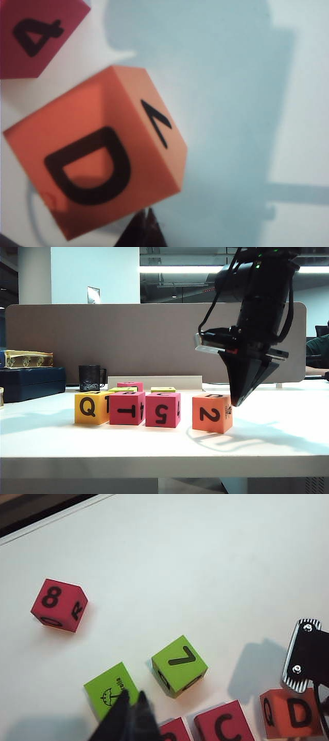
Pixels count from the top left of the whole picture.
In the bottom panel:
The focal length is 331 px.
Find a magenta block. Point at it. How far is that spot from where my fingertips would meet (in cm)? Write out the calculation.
Where the fingertips would meet: at (132, 703), depth ≈ 9.5 cm
Magenta block: at (58, 605), depth ≈ 44.0 cm
Ahead = object depth − fingertip depth = 44.0 − 9.5 = 34.5 cm
Right of the fingertips ≈ -13.1 cm
Down from the fingertips ≈ 0.8 cm
Straight-line distance = √(ahead² + right² + down²) = √(34.5² + (-13.1)² + 0.8²) = 36.9 cm
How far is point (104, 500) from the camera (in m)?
0.587
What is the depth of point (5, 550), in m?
0.539
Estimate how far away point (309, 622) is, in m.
0.329
